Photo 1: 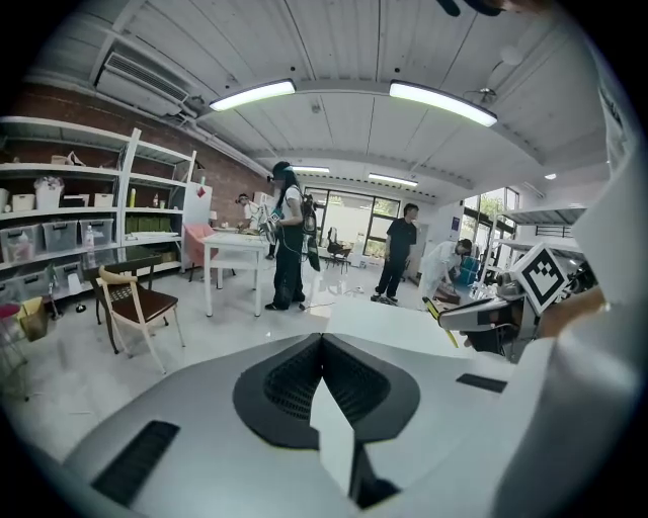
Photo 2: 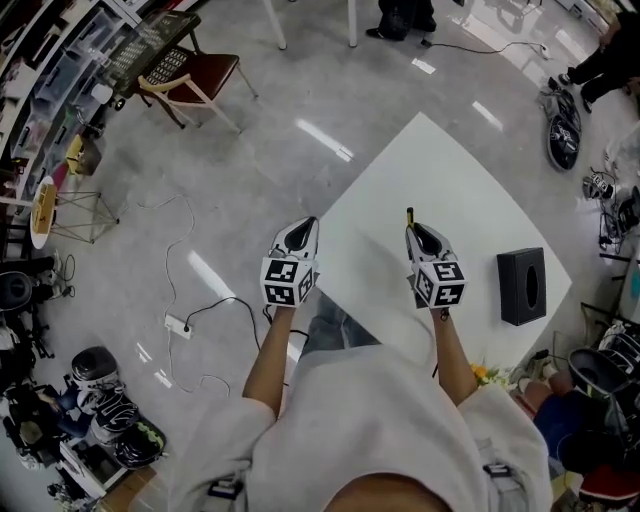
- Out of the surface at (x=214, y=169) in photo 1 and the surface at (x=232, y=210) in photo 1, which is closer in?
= surface at (x=214, y=169) in photo 1
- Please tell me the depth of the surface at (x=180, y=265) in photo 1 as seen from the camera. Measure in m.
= 1.98
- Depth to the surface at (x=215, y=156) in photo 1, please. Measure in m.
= 2.59
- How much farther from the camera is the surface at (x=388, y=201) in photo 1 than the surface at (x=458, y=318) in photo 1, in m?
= 4.28
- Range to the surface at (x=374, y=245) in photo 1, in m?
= 4.80
